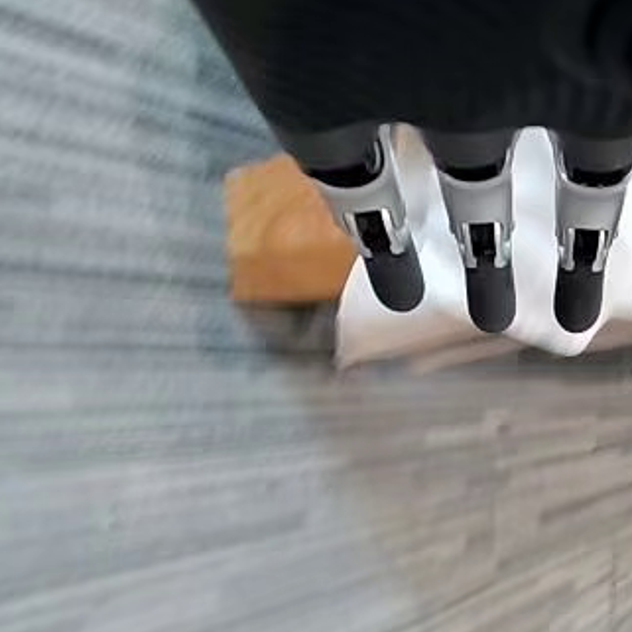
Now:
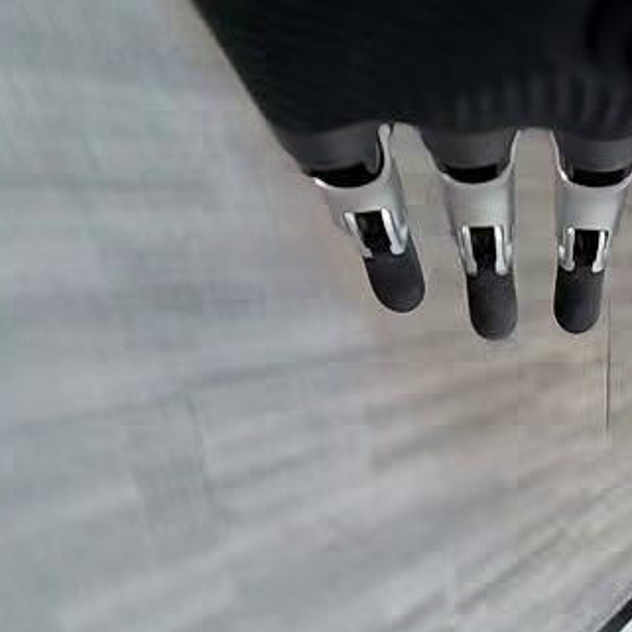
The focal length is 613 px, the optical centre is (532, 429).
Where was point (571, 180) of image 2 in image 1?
on the gripper
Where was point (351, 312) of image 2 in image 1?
[399, 593]
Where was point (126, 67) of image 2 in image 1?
[251, 452]
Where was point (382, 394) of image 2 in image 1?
out of view
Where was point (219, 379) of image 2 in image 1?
out of view
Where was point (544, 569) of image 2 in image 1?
out of view
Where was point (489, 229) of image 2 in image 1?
on the gripper
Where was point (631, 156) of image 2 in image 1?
on the gripper
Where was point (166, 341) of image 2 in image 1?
out of view
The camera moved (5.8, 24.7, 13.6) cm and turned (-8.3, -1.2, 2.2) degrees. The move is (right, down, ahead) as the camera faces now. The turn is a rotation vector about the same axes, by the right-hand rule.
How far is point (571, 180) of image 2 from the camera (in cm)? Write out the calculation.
Same point in image 1: it moves with the camera, so can't triangulate
Depth by eye: about 14.0 cm
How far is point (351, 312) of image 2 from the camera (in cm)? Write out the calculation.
Same point in image 1: (399, 593)
Lens distortion: small
Corrected for the turn = (399, 593) rotated by (8.3, 1.2, -2.2) degrees = (420, 505)
Parallax in y = 505 - 312 = 193 px
Pixels from centre = 505 - 429 = 76 px
Depth = (focal length * move down - pixels from centre * move ahead) / parallax = (613 * 24.7 - 76 * 13.6) / 193 = (15141.1 - 1033.6) / 193 = 14107.5 / 193 = 73.1 cm
